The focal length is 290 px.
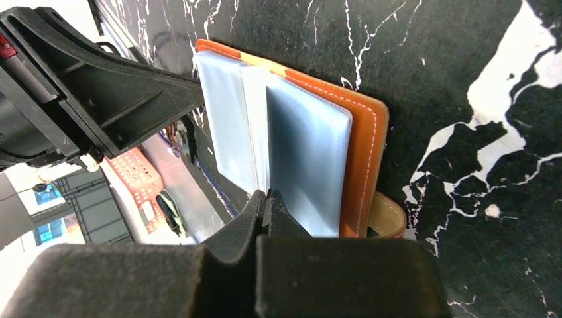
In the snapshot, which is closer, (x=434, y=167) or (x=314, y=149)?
(x=434, y=167)

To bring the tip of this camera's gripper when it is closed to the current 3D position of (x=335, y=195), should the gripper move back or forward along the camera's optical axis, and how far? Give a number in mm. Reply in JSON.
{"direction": "back", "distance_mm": 20}

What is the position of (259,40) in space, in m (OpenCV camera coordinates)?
(-0.012, -0.065, 0.152)

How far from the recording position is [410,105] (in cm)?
9.7

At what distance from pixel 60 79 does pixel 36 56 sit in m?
0.016

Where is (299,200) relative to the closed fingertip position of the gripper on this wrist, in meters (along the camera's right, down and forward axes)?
(0.018, 0.003, 0.005)

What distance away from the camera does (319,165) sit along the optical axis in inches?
5.14

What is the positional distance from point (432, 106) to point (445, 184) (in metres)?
0.027

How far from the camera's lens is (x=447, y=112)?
0.289ft

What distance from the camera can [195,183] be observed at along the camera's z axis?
42.1 cm

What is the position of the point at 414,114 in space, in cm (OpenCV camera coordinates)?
(4.5, -1.6, 9.7)

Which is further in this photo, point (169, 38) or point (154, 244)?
point (169, 38)

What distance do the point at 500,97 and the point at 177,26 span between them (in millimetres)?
238

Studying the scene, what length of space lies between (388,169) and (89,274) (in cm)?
10.6

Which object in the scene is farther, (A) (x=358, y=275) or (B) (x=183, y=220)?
(B) (x=183, y=220)

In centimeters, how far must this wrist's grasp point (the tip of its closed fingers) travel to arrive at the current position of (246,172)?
5.3

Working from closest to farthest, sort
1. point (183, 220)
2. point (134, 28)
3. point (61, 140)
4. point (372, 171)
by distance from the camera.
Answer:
point (372, 171) → point (61, 140) → point (134, 28) → point (183, 220)

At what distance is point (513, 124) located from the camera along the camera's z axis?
0.075 m

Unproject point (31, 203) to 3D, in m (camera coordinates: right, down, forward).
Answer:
(-2.100, 0.351, 2.385)

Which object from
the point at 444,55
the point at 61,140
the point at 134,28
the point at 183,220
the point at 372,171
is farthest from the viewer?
the point at 183,220

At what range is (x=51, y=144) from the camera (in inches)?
8.08

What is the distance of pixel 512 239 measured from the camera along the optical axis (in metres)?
0.087

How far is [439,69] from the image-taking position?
0.279 feet

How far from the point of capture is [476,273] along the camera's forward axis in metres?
0.101

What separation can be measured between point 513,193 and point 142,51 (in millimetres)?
414

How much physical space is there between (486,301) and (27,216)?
1187 mm

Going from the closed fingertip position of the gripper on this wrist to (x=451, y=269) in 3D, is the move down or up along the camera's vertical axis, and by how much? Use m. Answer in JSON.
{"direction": "down", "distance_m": 0.024}
